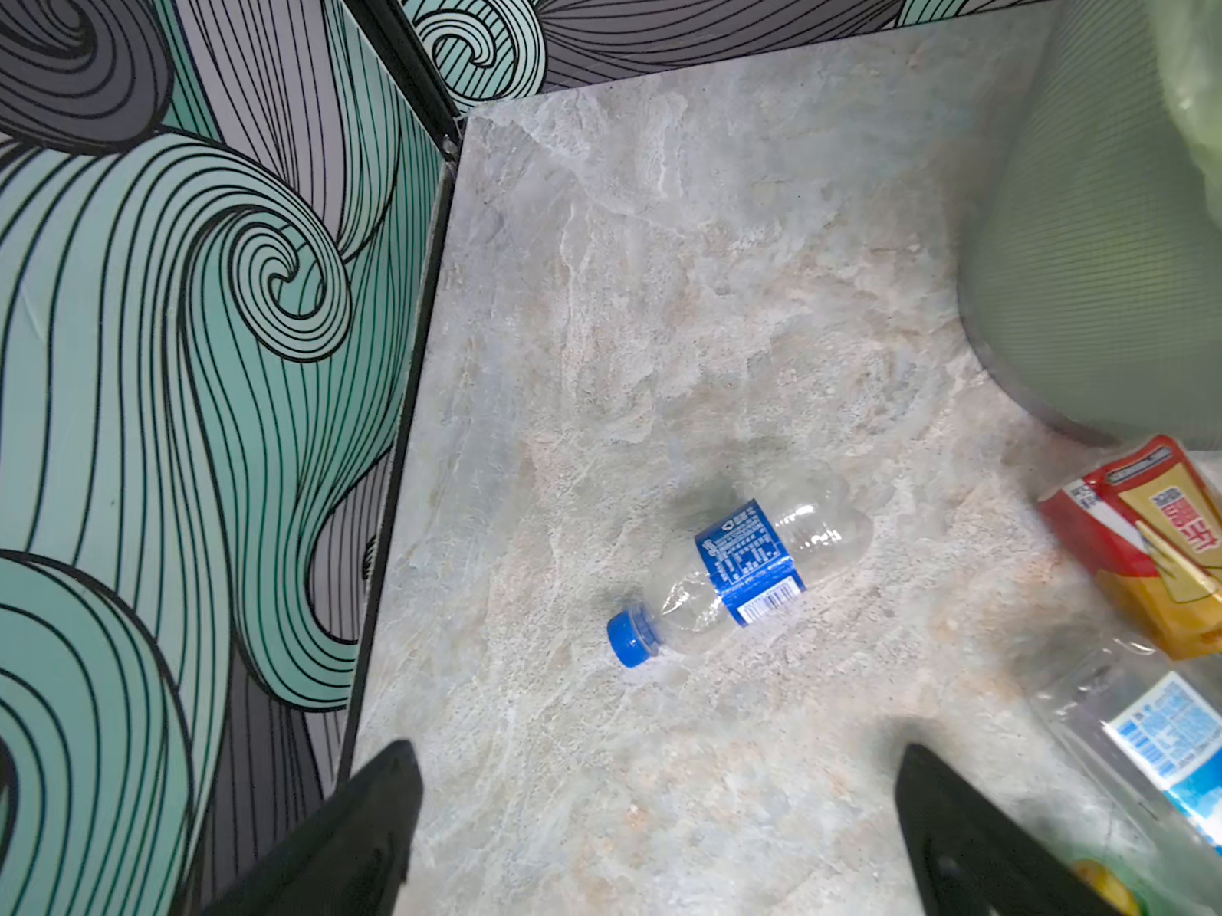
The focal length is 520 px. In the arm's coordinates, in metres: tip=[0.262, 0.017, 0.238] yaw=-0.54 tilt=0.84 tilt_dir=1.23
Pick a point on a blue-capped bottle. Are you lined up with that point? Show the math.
Blue-capped bottle: at (725, 576)
Spot straight below the gripper: (735, 701)
Error right in the picture ≈ 0.002 m
Error up in the picture ≈ 0.061 m
Picture right, in the arm's axes = (cos(yaw), sin(yaw)) = (cos(-0.54), sin(-0.54)) = (0.858, -0.514)
Picture up, in the arm's axes = (-sin(yaw), cos(yaw)) = (0.514, 0.858)
Move = error right * picture right + error up * picture up = 0.002 * (0.858, -0.514) + 0.061 * (0.514, 0.858) = (0.033, 0.051) m
Target = tip + move = (0.262, 0.017) + (0.033, 0.051) = (0.295, 0.068) m
Distance to move = sqrt(0.033^2 + 0.051^2) = 0.061 m
Lined up (within 0.02 m)? 0.061 >= 0.02, so no
